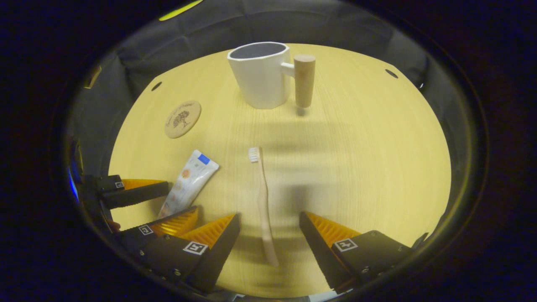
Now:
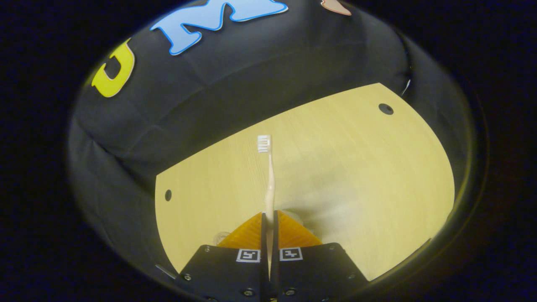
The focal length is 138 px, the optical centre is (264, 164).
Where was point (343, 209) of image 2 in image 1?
[330, 96]
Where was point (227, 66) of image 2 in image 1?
[268, 7]
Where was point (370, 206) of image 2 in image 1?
[361, 106]
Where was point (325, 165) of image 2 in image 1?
[320, 69]
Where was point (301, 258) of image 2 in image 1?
on the gripper
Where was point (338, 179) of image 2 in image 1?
[329, 78]
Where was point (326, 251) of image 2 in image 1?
on the gripper
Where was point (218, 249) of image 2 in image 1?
on the gripper
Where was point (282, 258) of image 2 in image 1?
on the gripper
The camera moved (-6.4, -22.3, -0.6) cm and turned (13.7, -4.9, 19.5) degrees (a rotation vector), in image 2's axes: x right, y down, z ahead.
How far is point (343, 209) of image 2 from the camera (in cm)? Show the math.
In image 1: (330, 96)
Lens distortion: too large to triangulate
Depth by eye ~ 22.8 cm
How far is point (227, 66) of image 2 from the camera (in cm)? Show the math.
In image 1: (268, 7)
Lens distortion: too large to triangulate
Depth by eye ~ 26.3 cm
